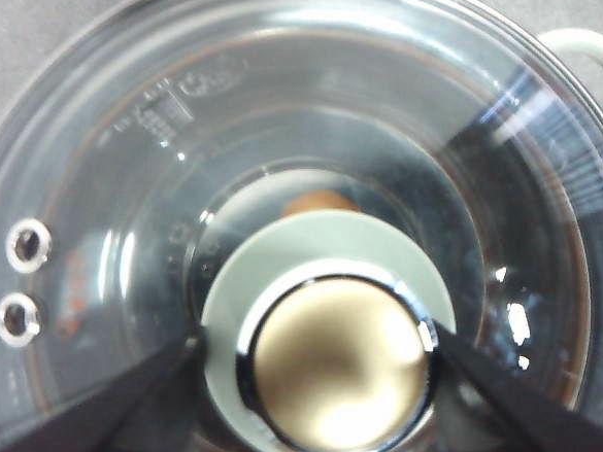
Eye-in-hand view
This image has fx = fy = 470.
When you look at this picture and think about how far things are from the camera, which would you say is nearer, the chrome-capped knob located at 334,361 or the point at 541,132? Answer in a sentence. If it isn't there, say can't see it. Between the chrome-capped knob located at 334,361 and the point at 541,132, the one that comes first in depth is the chrome-capped knob located at 334,361.
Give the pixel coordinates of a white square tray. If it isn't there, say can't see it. can't see it
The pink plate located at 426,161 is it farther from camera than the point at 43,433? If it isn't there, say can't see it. can't see it
